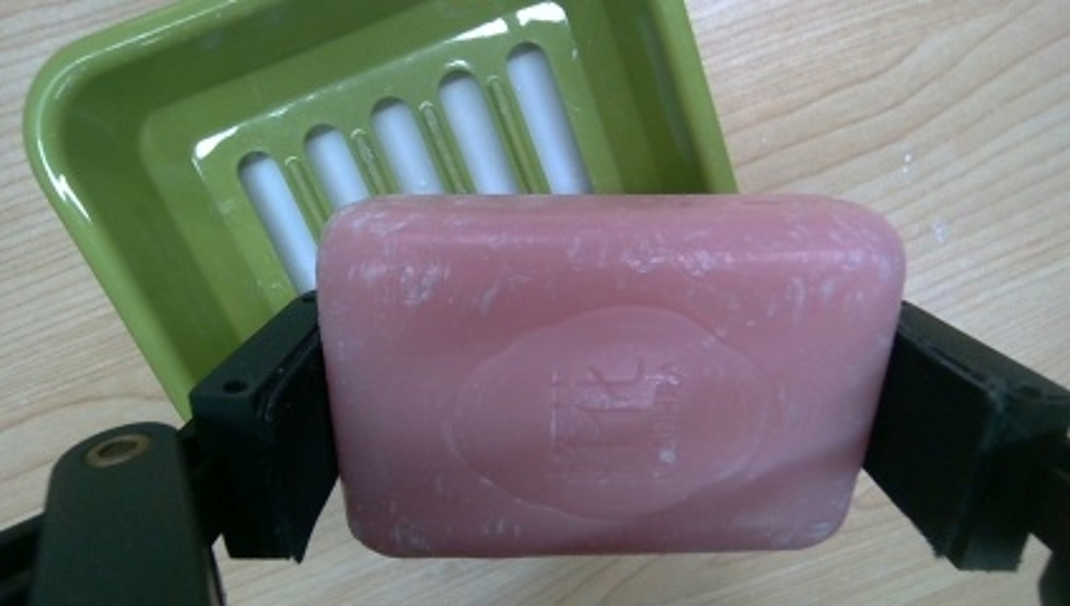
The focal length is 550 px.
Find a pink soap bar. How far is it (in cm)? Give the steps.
Position in the image: (606, 357)
Edge pixels: (329, 377), (881, 377)
Apparent size = 881 - 329 = 552 px
Real size ≈ 7.2 cm
Distance from the camera = focal length * real size / apparent size = 550 * 7.2 / 552 = 7.2 cm
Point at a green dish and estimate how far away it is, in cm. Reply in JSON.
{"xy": [205, 84], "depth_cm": 11.9}
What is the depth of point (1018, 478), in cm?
6.1
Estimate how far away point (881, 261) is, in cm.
6.4
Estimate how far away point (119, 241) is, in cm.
11.0
